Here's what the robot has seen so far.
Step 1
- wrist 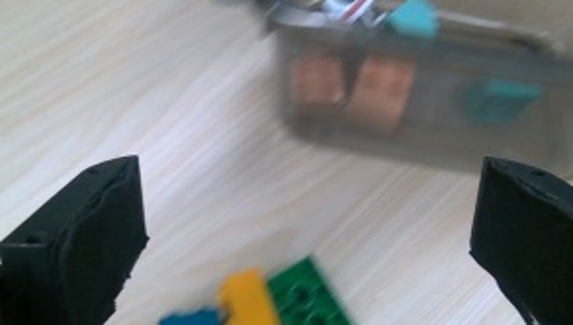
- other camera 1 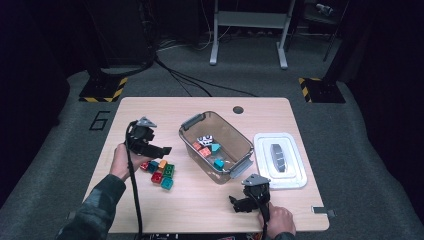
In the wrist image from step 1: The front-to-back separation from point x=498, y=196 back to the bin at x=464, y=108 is 104 mm.
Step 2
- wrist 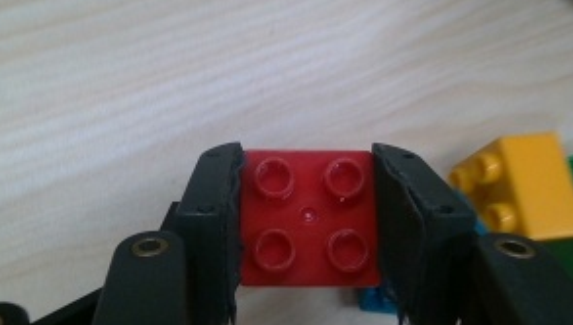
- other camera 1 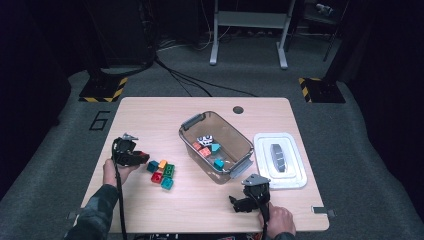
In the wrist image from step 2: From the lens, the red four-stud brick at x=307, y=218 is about 99 mm away.
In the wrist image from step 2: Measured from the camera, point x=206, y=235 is 77 mm away.
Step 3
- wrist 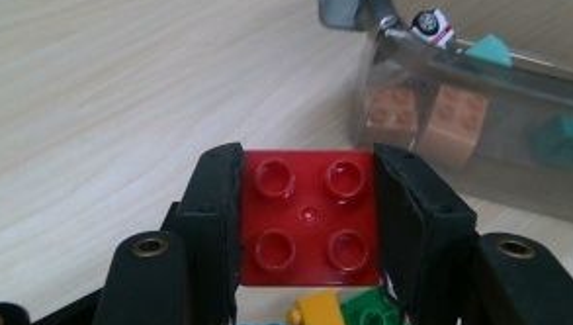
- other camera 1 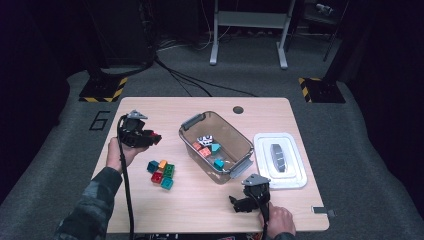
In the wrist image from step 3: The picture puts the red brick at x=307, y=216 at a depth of 105 mm.
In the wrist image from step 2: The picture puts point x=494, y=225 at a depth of 129 mm.
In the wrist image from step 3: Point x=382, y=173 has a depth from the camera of 98 mm.
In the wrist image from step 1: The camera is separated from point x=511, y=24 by 326 mm.
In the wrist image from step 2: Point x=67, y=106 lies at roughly 152 mm from the camera.
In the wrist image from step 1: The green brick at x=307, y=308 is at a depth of 220 mm.
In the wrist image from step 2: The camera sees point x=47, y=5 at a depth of 165 mm.
